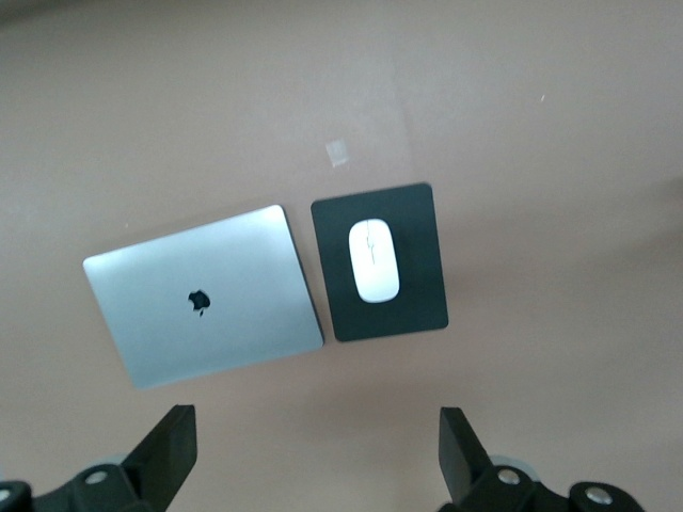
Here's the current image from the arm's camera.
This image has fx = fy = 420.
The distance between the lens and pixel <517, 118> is 52.0 cm.
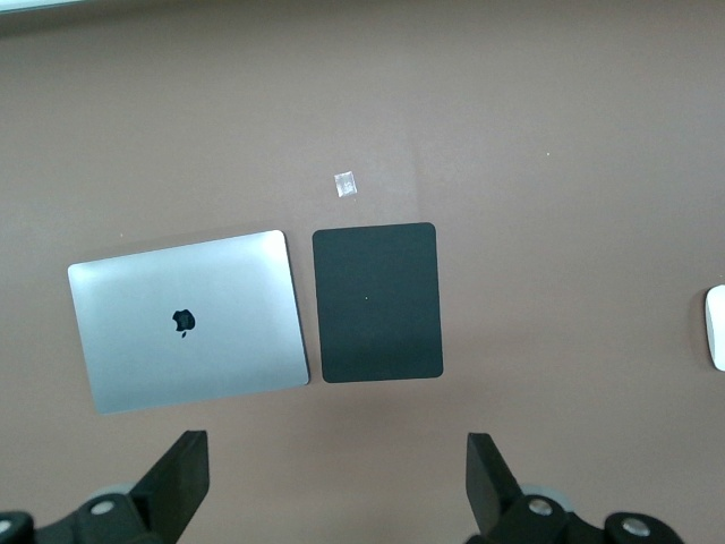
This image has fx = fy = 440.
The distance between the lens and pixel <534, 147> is 56.4 cm.
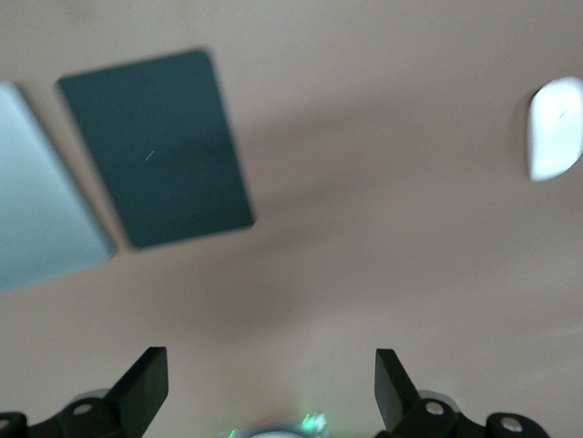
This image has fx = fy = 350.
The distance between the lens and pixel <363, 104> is 39.4 cm.
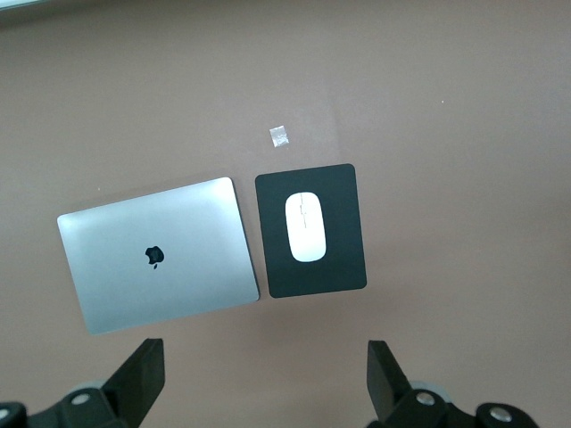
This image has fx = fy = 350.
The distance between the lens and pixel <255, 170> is 56.6 cm.
